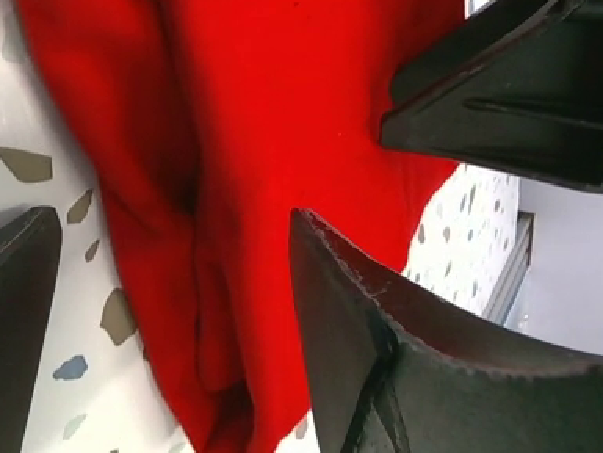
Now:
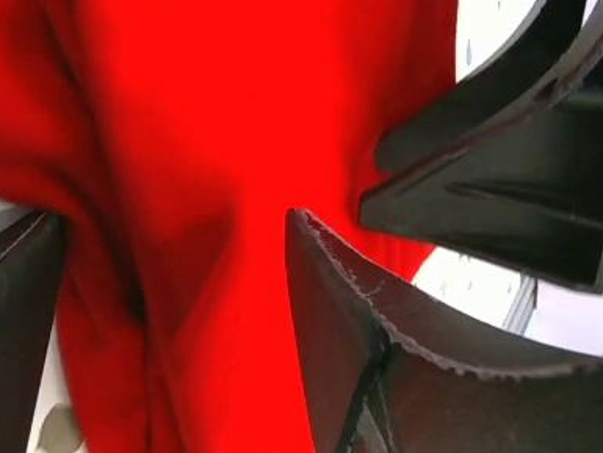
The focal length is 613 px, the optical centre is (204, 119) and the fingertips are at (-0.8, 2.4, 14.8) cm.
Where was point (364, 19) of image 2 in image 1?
out of view
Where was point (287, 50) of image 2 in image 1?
out of view
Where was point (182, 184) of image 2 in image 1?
[232, 75]
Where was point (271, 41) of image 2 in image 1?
out of view
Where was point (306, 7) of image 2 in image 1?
out of view
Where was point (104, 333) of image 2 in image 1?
[154, 227]
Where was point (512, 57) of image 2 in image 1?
out of view
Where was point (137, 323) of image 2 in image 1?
[186, 216]
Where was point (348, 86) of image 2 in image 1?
[368, 14]
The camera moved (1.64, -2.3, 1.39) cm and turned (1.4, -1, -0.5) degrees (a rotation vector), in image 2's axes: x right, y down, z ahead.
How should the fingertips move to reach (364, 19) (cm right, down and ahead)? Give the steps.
In image 1: out of view, so can't triangulate
Estimated depth ≈ 22.3 cm
Right of the camera = (x - centre x) × depth / focal length = (364 - 204) × 22.3 / 613 = 5.8 cm
Down from the camera = (y - centre y) × depth / focal length = (19 - 119) × 22.3 / 613 = -3.6 cm
Offset = (right, down, depth) - fingertips = (5.8, -3.6, 22.3) - (-0.8, 2.4, 14.8) = (6.6, -6.0, 7.5) cm
Between the fingers? no
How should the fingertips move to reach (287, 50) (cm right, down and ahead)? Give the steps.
In image 1: out of view, so can't triangulate
Estimated depth ≈ 18.5 cm
Right of the camera = (x - centre x) × depth / focal length = (287 - 204) × 18.5 / 613 = 2.5 cm
Down from the camera = (y - centre y) × depth / focal length = (50 - 119) × 18.5 / 613 = -2.1 cm
Offset = (right, down, depth) - fingertips = (2.5, -2.1, 18.5) - (-0.8, 2.4, 14.8) = (3.3, -4.5, 3.7) cm
Between the fingers? no
